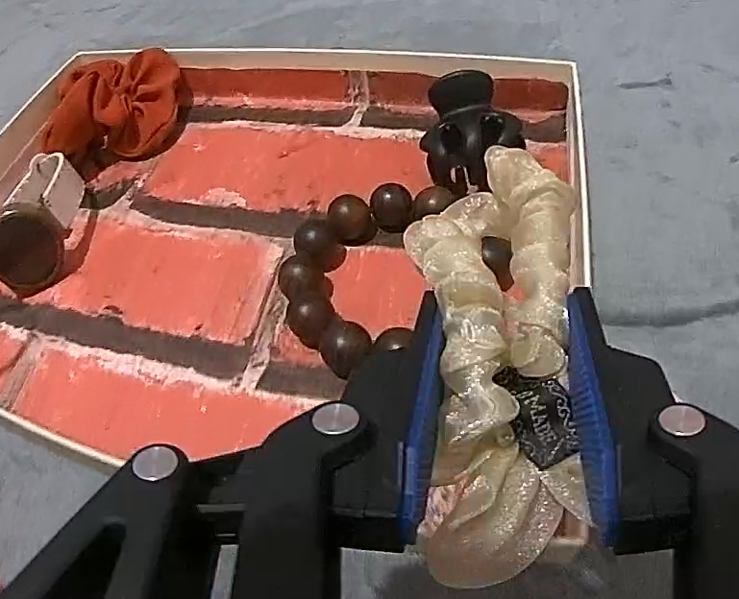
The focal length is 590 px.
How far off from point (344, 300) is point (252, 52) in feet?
0.555

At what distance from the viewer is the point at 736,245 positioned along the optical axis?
23.2 cm

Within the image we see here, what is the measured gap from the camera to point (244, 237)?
27.5cm

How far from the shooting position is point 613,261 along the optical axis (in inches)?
9.48

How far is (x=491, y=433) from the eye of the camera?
0.342 feet

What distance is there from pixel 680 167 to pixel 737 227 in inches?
1.90

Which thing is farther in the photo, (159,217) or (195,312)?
(159,217)

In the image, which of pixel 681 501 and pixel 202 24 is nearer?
pixel 681 501

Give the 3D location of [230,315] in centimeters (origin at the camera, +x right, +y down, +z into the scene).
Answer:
(-5.9, 0.8, 24.9)

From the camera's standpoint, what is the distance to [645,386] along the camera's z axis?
0.273ft

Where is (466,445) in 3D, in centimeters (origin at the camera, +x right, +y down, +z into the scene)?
(1.6, 2.7, 10.4)

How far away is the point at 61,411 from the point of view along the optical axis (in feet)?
0.749

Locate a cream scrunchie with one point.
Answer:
[491,263]

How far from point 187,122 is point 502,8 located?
0.234 metres

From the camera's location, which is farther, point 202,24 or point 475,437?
point 202,24

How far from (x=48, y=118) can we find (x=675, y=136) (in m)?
0.384

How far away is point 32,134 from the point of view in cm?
32.8

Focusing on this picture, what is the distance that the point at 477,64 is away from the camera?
0.291 metres
